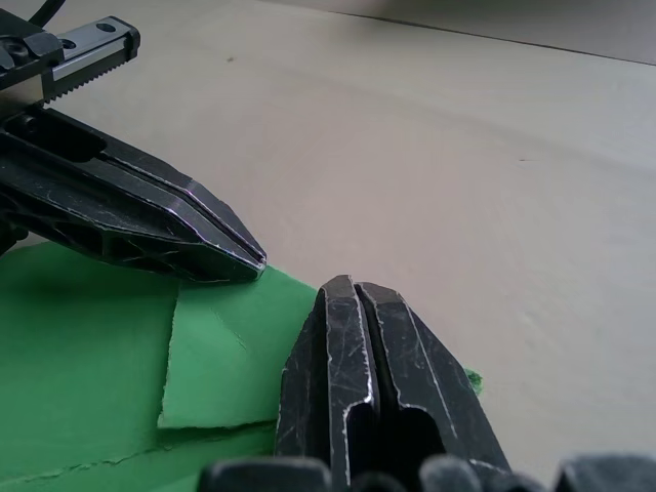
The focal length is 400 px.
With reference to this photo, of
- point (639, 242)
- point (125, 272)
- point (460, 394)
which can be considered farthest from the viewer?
point (125, 272)

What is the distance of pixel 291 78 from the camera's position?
17.6 centimetres

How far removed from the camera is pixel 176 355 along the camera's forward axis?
0.102 metres

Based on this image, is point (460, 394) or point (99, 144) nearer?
point (460, 394)

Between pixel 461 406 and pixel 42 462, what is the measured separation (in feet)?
0.320

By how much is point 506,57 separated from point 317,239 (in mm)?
111

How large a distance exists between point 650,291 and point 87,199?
0.139 metres

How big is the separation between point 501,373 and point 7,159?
0.130m

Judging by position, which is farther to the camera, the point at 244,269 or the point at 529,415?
the point at 244,269

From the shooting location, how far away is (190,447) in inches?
3.48

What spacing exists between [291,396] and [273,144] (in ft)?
0.351

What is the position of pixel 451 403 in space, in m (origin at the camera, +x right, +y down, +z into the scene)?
(0.019, 0.024, 0.060)

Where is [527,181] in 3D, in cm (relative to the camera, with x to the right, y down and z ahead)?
(5.9, -1.8, 11.9)

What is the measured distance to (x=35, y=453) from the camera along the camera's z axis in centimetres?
9.5

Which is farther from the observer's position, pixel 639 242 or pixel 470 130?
pixel 470 130

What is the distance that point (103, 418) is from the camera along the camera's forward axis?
0.096m

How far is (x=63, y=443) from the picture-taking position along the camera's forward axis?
0.095m

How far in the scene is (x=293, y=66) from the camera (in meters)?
0.181

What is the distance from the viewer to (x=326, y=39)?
7.53 inches

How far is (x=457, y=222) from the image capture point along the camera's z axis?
0.115 metres

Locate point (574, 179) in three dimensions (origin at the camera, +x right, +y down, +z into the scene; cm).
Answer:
(7.2, -1.9, 11.6)

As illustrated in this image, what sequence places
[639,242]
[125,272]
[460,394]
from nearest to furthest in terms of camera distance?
[460,394] → [639,242] → [125,272]

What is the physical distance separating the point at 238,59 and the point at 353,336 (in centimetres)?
16.8
